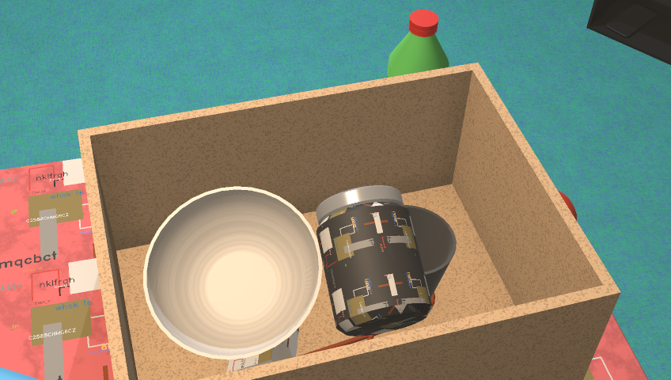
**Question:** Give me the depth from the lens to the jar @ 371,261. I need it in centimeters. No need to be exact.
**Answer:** 73

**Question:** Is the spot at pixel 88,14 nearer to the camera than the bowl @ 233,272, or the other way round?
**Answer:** bowl @ 233,272

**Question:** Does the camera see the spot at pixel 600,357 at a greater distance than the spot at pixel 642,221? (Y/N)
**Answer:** N

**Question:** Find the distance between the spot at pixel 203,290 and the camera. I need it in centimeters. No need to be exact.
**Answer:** 82

